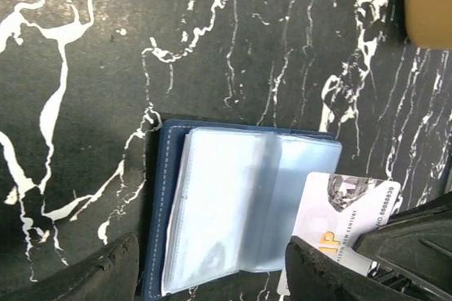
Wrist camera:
[request] Please check if the fingers are aligned to the pale credit card within 4 cm.
[a] No
[b] Yes
[reply] a
[request] Question for the scene: gripper goes 3 cm ahead in its facing direction — is the pale credit card still beyond it?
[a] No
[b] Yes
[reply] b
